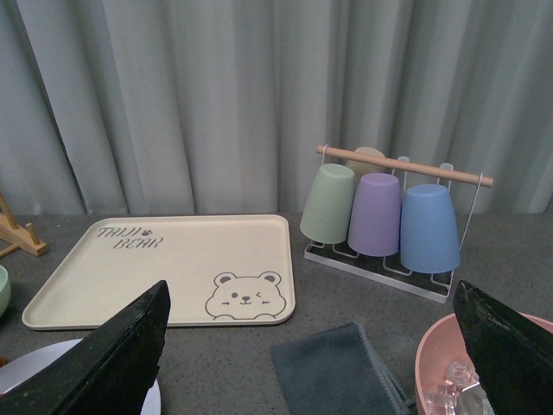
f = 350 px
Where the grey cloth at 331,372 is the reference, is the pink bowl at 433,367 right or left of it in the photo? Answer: right
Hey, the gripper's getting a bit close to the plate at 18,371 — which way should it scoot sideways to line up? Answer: left
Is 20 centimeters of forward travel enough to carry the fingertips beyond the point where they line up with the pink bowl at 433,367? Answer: yes
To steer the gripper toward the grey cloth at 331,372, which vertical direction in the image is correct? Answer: down
